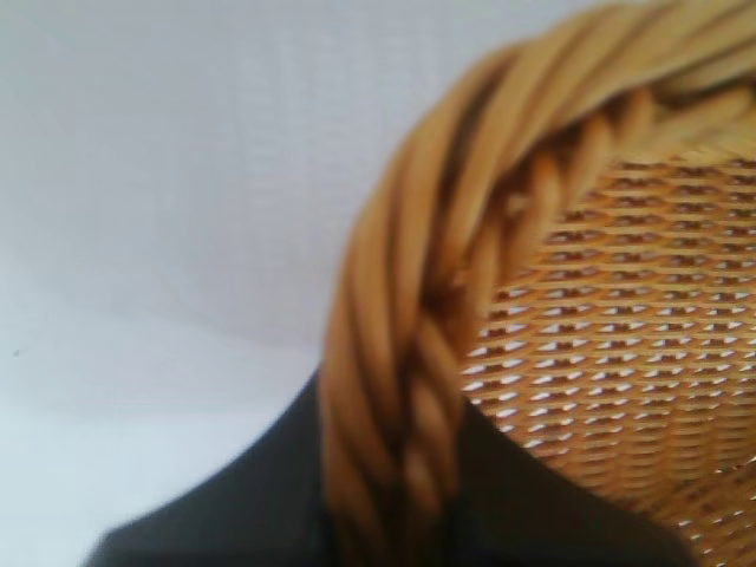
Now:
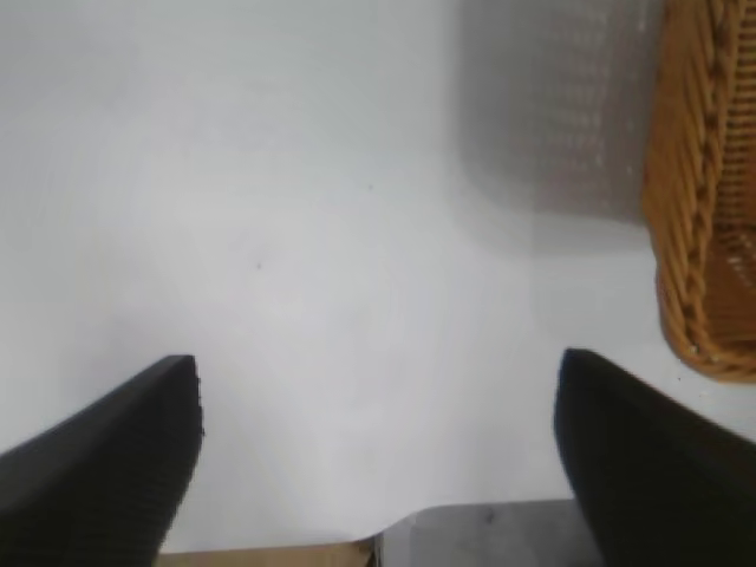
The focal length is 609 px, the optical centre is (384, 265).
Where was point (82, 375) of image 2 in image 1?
out of view
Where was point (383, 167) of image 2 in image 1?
[32, 388]
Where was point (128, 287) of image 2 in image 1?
out of view
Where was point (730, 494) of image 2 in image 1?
on the gripper
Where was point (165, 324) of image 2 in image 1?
out of view
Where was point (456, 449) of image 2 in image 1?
out of view
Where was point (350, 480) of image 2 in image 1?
out of view
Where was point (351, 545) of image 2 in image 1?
out of view
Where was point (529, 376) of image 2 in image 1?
out of view
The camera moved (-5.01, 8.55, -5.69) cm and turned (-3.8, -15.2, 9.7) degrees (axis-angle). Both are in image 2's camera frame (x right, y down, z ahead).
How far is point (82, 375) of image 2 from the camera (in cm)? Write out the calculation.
In image 1: out of view, so can't triangulate
Depth ~ 30.7 cm
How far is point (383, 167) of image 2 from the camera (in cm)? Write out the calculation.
In image 1: (32, 388)
Lens distortion: small
Corrected for the turn = (32, 388) rotated by (3.8, 15.2, -9.7) degrees = (244, 374)
Disparity in y = 374 - 167 = 207 px
Pixels from centre = 374 - 265 = 109 px
Depth = (focal length * move down - pixels from centre * move ahead) / disparity = (609 * 8.55 - 109 * (-5.69)) / 207 = (5206.95 - (-620.21)) / 207 = 5827.16 / 207 = 28.2 cm
